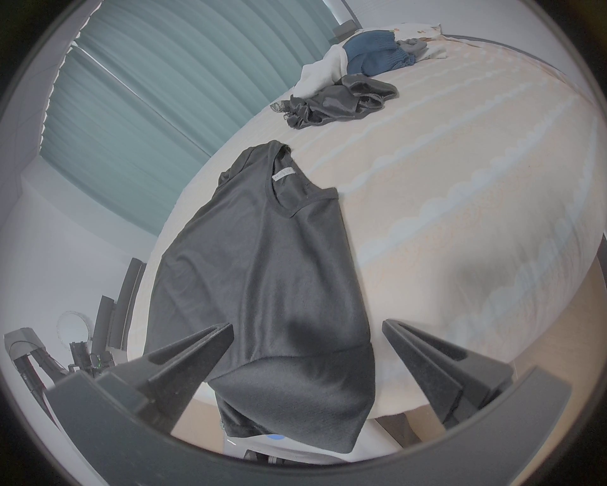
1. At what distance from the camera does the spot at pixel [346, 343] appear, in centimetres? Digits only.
8.9
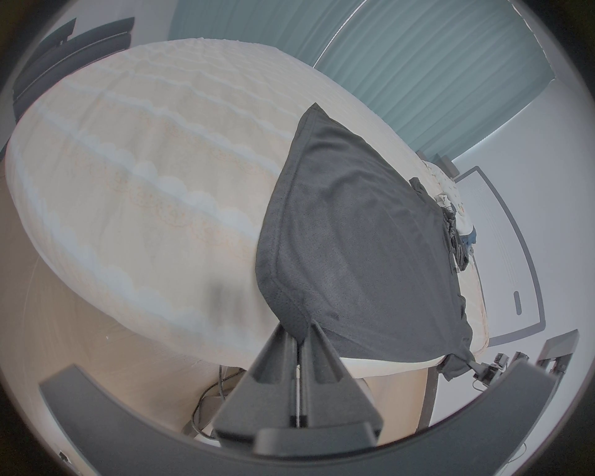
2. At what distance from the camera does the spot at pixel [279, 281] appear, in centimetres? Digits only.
11.1
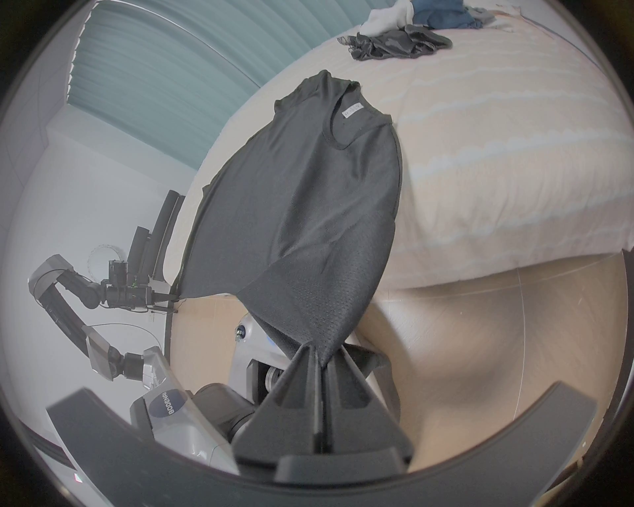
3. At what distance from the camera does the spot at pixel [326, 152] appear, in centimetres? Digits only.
20.7
